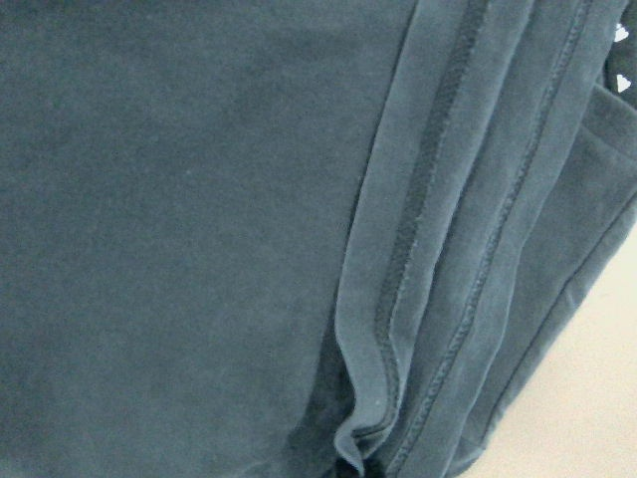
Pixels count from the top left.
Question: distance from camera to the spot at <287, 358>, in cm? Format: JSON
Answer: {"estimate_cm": 16.0}

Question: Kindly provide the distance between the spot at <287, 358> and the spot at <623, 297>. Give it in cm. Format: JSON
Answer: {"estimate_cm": 15.0}

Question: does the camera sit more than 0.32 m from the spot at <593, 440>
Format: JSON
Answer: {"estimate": false}

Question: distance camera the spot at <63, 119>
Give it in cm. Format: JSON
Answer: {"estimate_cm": 13.6}

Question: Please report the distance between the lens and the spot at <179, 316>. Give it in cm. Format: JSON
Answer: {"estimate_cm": 14.8}

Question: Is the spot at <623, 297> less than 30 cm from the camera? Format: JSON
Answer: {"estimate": true}

